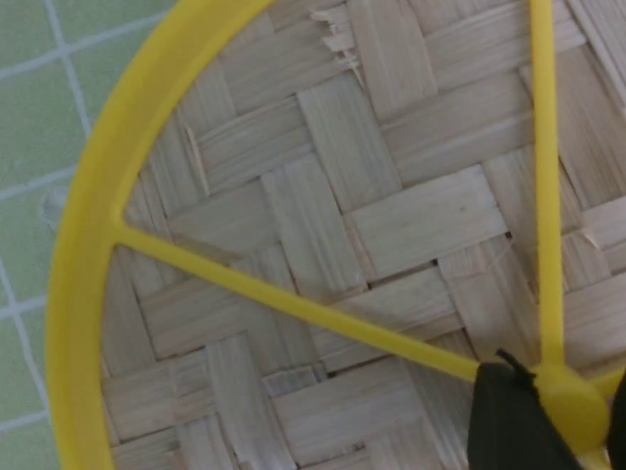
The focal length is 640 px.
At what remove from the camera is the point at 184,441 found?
143 millimetres

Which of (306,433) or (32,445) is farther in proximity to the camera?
(32,445)

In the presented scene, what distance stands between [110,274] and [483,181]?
0.084 m

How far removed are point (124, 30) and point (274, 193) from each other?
0.406 ft

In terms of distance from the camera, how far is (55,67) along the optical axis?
0.759 feet

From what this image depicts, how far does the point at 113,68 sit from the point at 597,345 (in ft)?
0.596

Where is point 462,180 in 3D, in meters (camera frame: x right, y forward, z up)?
(0.031, 0.132, 0.011)

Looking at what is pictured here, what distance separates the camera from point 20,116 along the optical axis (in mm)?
233

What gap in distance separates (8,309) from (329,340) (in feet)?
0.507

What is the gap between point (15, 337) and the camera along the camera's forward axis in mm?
238

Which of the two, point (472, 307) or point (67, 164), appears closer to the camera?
point (472, 307)

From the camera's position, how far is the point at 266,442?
138mm

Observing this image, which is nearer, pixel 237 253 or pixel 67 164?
pixel 237 253

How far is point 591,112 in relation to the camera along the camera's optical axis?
0.128m

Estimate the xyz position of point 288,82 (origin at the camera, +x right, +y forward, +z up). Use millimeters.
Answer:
(-5, 139, 33)

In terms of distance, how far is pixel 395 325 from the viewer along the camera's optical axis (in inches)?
5.23

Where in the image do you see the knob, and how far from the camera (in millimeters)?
(572, 406), 111 millimeters

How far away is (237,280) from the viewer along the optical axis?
5.44 inches
